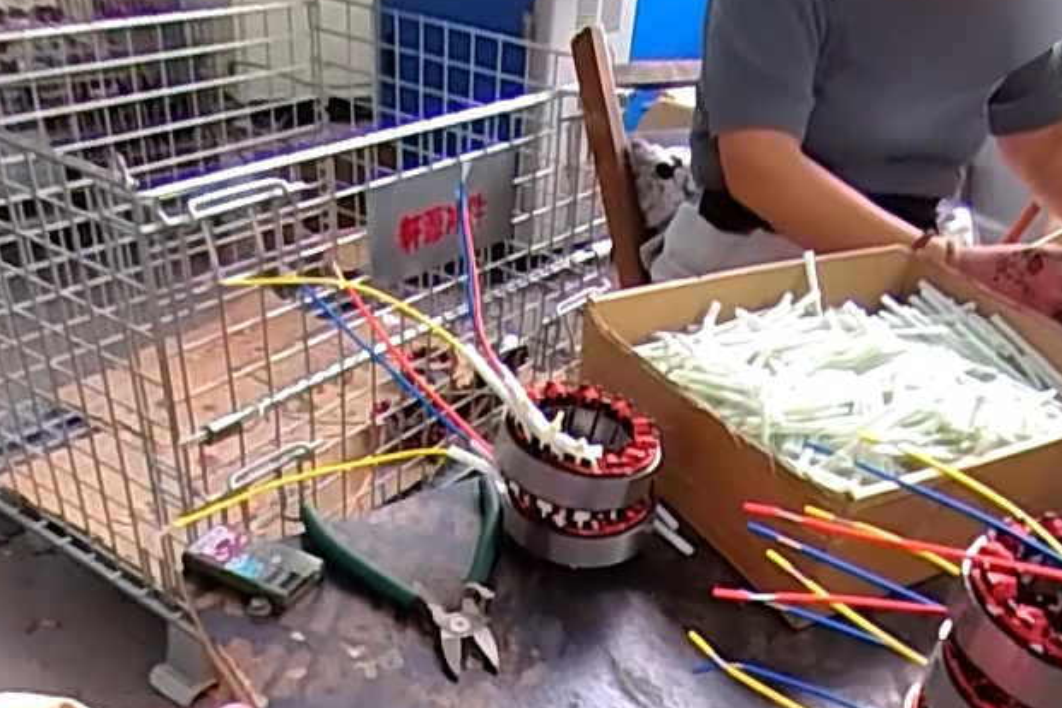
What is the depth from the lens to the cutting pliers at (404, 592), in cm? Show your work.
Edge pixels: (489, 477), (490, 665)
True size across the view ≈ 10.4 cm
Apparent size = √((490 - 489)² + (665 - 477)²) = 188 px
Focal length ≈ 1000 px
Distance = focal length · true size / apparent size = 1000 · 10.4 / 188 = 55.3 cm
